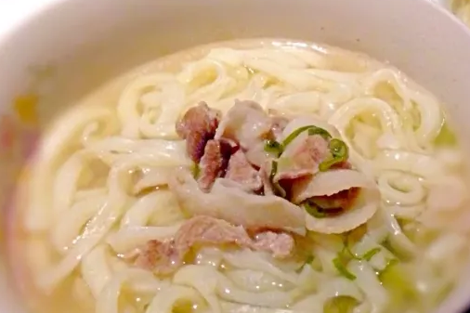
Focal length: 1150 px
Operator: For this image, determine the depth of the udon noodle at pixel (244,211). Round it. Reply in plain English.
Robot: About 0.39 m.
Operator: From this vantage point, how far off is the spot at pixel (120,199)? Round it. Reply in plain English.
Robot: 0.41 m.
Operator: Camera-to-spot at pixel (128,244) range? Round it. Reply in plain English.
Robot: Around 0.40 m.
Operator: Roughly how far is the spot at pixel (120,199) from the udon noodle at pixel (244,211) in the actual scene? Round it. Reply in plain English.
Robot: roughly 0.05 m
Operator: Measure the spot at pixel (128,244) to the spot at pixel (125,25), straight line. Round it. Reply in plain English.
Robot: Somewhere around 0.09 m.
